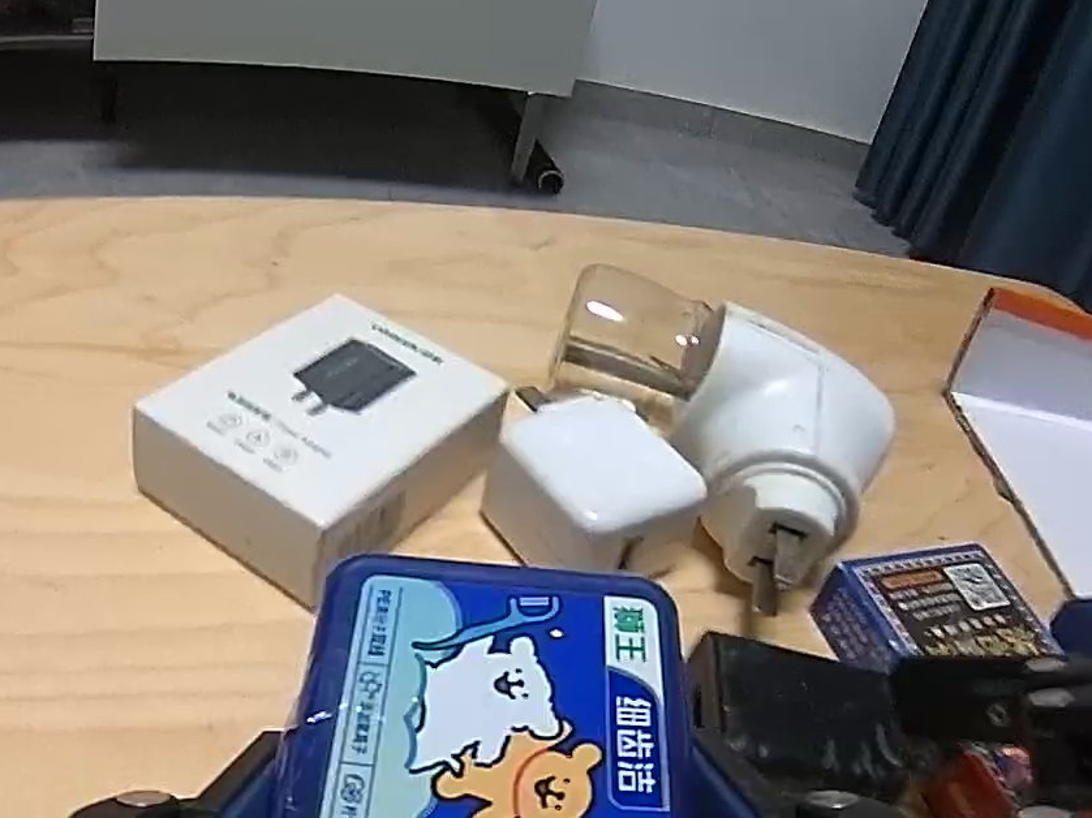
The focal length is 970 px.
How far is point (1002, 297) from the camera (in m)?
0.32
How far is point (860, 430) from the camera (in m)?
0.23
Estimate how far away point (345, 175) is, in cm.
127.1
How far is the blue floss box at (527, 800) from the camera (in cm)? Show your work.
Physical size ≈ 5.4 cm
Edges: (278, 803), (688, 799)
Apparent size = √((688 − 278)² + (803 − 799)²) = 410 px
Distance from the camera = focal length × physical size / apparent size = 970 × 5.4 / 410 = 12.8 cm
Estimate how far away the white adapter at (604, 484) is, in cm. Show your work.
Physical size ≈ 5.1 cm
Edges: (488, 468), (704, 499)
Apparent size = √((704 − 488)² + (499 − 468)²) = 218 px
Distance from the camera = focal length × physical size / apparent size = 970 × 5.1 / 218 = 22.7 cm
